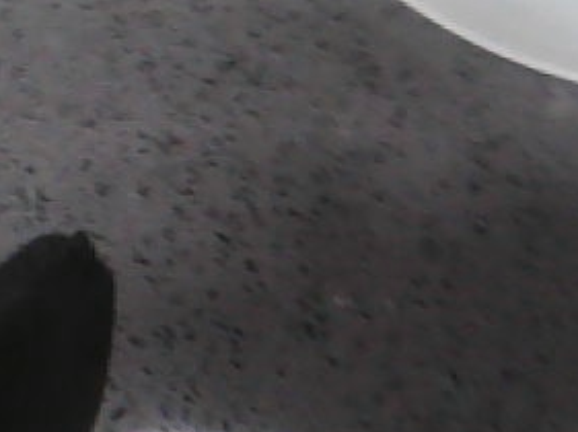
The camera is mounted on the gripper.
Please determine whether the spot at pixel (340, 231) is closer to the camera than the spot at pixel (29, 361). Yes or no?

No.

Depth estimate for the spot at pixel (194, 260), please. Round it.

0.21 meters.

How far would I have to move to get from the spot at pixel (235, 383) to the spot at pixel (531, 124) in a straight line? Round it.

0.08 meters.

What's the z-distance of the spot at pixel (398, 175) from the camera? Round it.

0.20 meters.

Tell me the distance from the camera to the spot at pixel (3, 177). Round it.

0.22 meters.

Judging from the image, how far is the spot at pixel (194, 260) from the spot at pixel (29, 361)? Round it.

0.11 meters.

is the spot at pixel (235, 383) further away than 0.1 meters from cam
Yes or no?

Yes.

what is distance between the spot at pixel (3, 177) and the spot at pixel (398, 175)
Round it.

0.08 meters.

